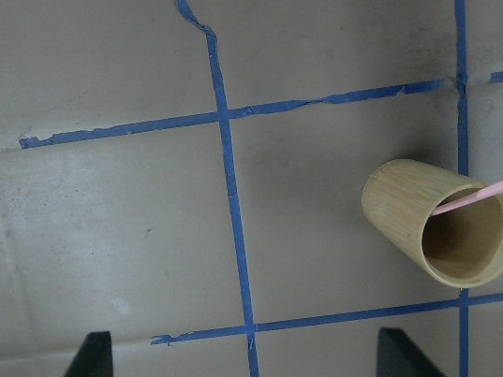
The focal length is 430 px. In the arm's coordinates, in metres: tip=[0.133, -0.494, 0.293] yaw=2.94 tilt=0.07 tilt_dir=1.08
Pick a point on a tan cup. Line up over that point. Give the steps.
Tan cup: at (458, 244)
Where the gripper would land: (227, 195)
Gap right in the image ≈ 0.204 m
Gap up in the image ≈ -0.035 m
Image right, in the arm's axes = (cos(yaw), sin(yaw)) = (cos(2.94), sin(2.94)) = (-0.980, 0.200)
Image up, in the arm's axes = (-sin(yaw), cos(yaw)) = (-0.200, -0.980)
Move = gap right × image right + gap up × image up = 0.204 × (-0.980, 0.200) + (-0.035) × (-0.200, -0.980) = (-0.193, 0.075) m
New position = tip + move = (0.133, -0.494) + (-0.193, 0.075) = (-0.060, -0.419) m
Length of the move = √((-0.193)² + 0.075²) = 0.207 m
Lined up before moving (within 0.02 m)? 0.207 ≥ 0.02, so no
